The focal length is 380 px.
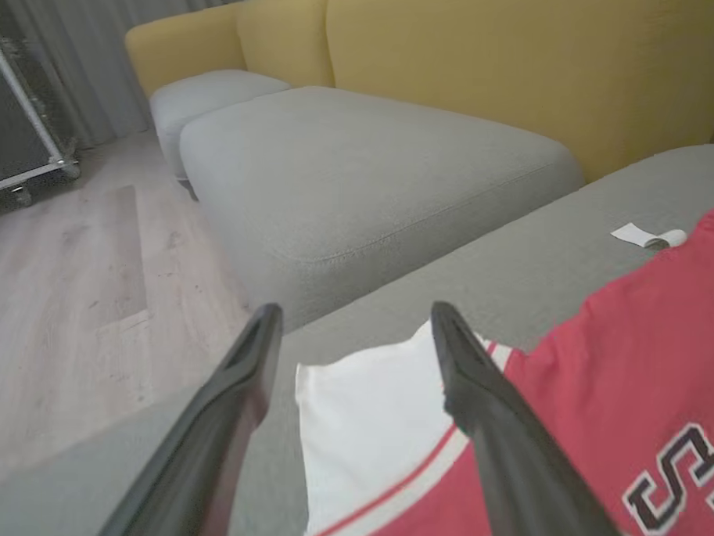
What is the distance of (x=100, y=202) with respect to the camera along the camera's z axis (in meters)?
1.784

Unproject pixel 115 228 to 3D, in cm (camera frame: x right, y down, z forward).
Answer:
(-95.5, -15.5, 149.5)

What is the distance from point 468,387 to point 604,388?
18.9 cm

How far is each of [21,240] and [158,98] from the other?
90.5 cm

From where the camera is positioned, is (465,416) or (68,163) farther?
(68,163)

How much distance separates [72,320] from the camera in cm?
103.2

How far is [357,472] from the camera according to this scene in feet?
0.676

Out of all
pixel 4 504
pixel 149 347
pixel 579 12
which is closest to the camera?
pixel 4 504

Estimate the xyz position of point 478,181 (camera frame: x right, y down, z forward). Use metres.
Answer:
(0.179, -0.127, 0.568)

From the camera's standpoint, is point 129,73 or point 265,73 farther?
point 129,73

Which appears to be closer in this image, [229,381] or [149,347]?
[229,381]

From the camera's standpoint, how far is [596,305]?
25.6 cm

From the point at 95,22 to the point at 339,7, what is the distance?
2.303 meters

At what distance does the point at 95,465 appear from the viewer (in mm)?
253

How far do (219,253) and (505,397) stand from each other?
1233mm

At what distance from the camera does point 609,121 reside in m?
0.627

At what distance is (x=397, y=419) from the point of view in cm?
22.8

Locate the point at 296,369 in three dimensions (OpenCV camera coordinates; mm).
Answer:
(-46, 77, 288)

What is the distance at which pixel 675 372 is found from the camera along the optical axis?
215 mm

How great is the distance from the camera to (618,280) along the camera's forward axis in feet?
0.893

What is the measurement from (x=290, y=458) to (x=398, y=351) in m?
0.102

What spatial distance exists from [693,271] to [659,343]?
0.089 metres

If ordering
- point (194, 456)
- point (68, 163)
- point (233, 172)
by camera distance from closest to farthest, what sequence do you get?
point (194, 456) → point (233, 172) → point (68, 163)
